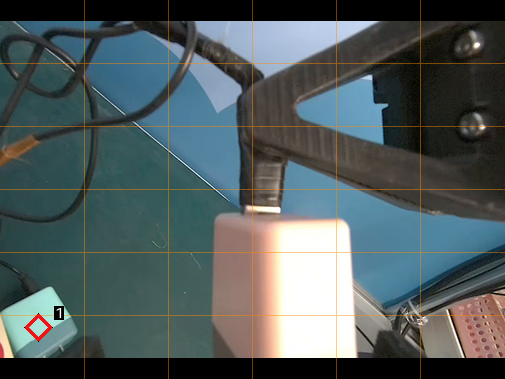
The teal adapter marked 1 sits 0.21 metres from the gripper's fingertips.
